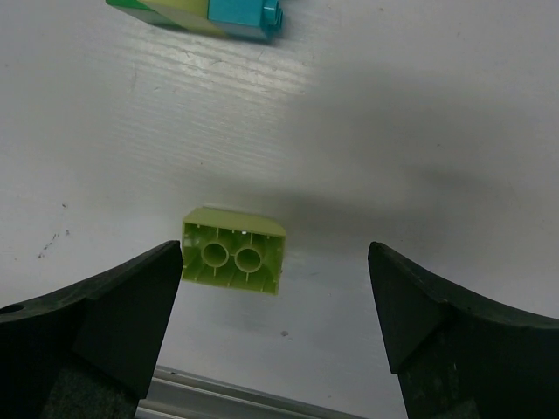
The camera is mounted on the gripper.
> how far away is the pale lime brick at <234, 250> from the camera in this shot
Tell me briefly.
Somewhere near 158 millimetres.
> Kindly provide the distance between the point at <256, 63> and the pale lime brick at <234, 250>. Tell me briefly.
Roughly 85 millimetres in a straight line.
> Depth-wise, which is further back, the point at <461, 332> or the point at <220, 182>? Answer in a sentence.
I'd go with the point at <220, 182>.
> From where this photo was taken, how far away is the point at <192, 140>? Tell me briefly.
165 millimetres or so.
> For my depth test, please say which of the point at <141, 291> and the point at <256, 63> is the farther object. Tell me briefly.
The point at <256, 63>, by depth.
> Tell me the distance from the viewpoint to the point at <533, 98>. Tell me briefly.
About 148 millimetres from the camera.
